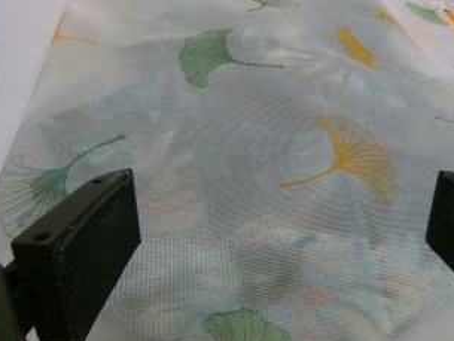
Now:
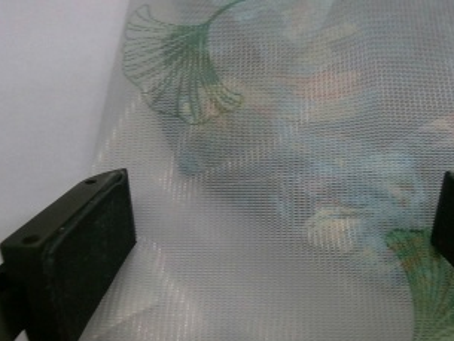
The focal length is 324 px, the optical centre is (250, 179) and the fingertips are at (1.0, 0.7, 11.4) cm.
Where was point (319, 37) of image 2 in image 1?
[164, 167]
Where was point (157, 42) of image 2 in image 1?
[23, 184]
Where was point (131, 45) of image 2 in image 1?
[3, 187]
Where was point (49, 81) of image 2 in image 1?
out of view
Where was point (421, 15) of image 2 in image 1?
[234, 145]
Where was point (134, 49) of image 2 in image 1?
[4, 191]
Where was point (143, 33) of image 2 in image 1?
[14, 177]
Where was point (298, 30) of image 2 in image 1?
[147, 163]
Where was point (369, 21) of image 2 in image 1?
[200, 152]
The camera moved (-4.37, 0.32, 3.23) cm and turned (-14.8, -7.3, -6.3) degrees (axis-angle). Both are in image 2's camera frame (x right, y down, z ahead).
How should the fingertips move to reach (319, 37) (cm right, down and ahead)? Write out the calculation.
Match in image 1: (164, 167)
Lens distortion: small
With the camera's turn undone = (164, 167) rotated by (14.8, 7.3, 6.3) degrees = (211, 74)
Shift in x = 211 − 319 = -108 px
Pixels from centre = 211 − 250 = -39 px
Depth = (focal length × move right − pixels from centre × move ahead) ÷ shift = (324 × (-4.37) − (-39) × 3.23) ÷ (-108) = (-1415.88 − (-125.97)) ÷ (-108) = -1289.91 ÷ (-108) = 11.9 cm
Right of the camera = (x − centre x) × depth ÷ focal length = (319 − 250) × 11.9 ÷ 324 = 2.5 cm
Down from the camera = (y − centre y) × depth ÷ focal length = (37 − 179) × 11.9 ÷ 324 = -5.2 cm
From the fingertips = (right, down, depth) − fingertips = (2.5, -5.2, 11.9) − (1.0, 0.7, 11.4) = (1.5, -5.9, 0.5) cm
Would the fingertips close on that exact spot? no
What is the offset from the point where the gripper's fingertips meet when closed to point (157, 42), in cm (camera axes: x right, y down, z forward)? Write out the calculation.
Match in image 1: (23, 184)
Lens distortion: small
With the camera's turn undone = (23, 184) rotated by (14.8, 7.3, 6.3) degrees = (78, 79)
Shift in x = 78 − 157 = -79 px
Pixels from centre = 78 − 250 = -172 px
Depth = (focal length × move right − pixels from centre × move ahead) ÷ shift = (324 × (-4.37) − (-172) × 3.23) ÷ (-79) = (-1415.88 − (-555.56)) ÷ (-79) = -860.32 ÷ (-79) = 10.9 cm
Right of the camera = (x − centre x) × depth ÷ focal length = (157 − 250) × 10.9 ÷ 324 = -3.1 cm
Down from the camera = (y − centre y) × depth ÷ focal length = (42 − 179) × 10.9 ÷ 324 = -4.6 cm
From the fingertips = (right, down, depth) − fingertips = (-3.1, -4.6, 10.9) − (1.0, 0.7, 11.4) = (-4.1, -5.3, -0.5) cm
Would the fingertips close on that exact spot? no
